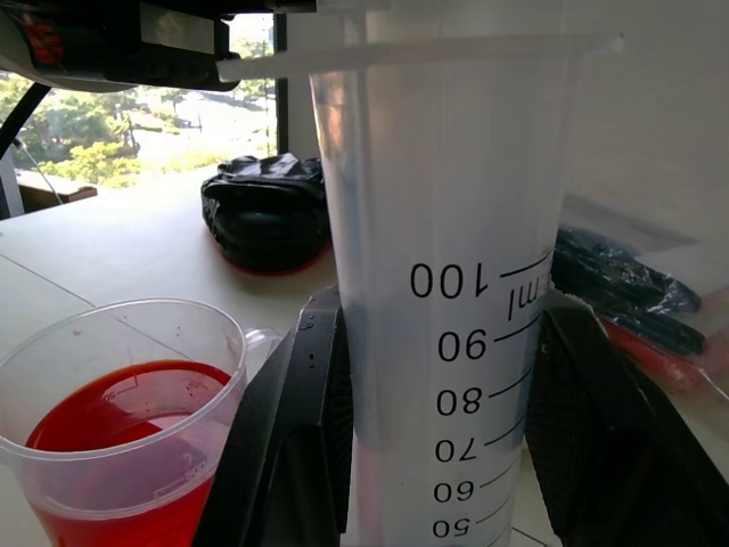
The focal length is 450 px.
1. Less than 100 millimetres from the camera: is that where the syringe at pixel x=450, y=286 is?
Yes.
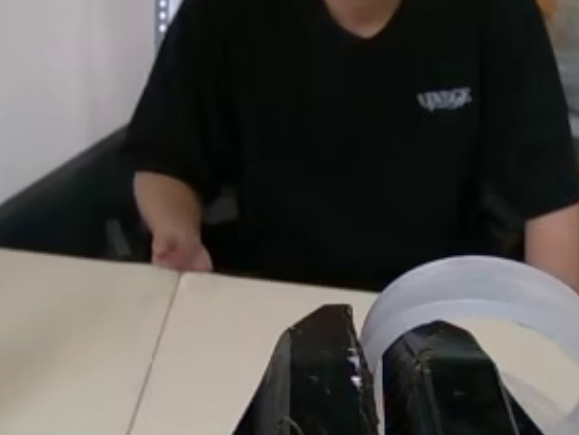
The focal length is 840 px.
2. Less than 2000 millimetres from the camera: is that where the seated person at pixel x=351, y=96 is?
Yes.
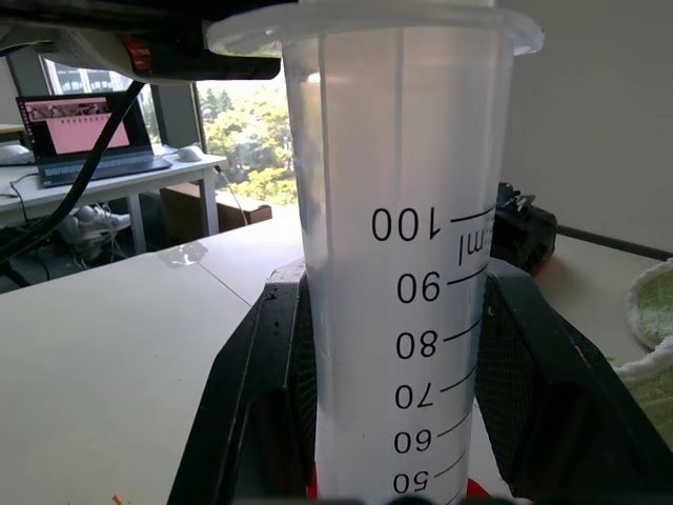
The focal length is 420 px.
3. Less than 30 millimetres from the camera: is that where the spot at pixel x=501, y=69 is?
No.
